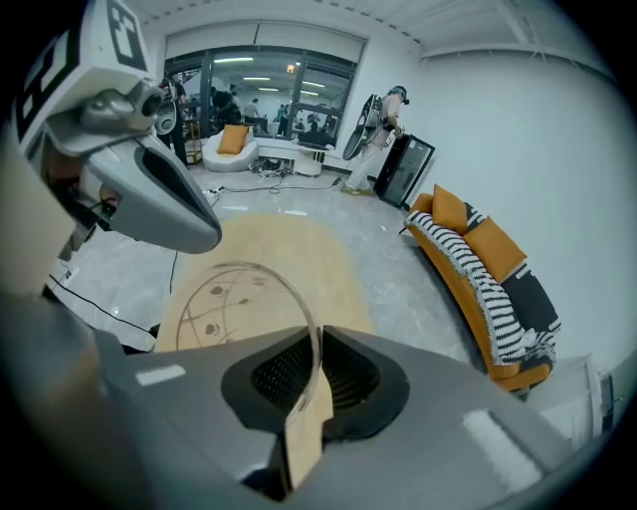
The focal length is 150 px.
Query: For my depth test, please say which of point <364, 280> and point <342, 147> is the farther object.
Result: point <342, 147>
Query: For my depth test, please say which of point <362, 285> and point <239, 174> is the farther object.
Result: point <239, 174>
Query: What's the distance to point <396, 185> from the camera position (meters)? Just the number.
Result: 1.96
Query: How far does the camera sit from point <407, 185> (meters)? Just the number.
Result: 1.89
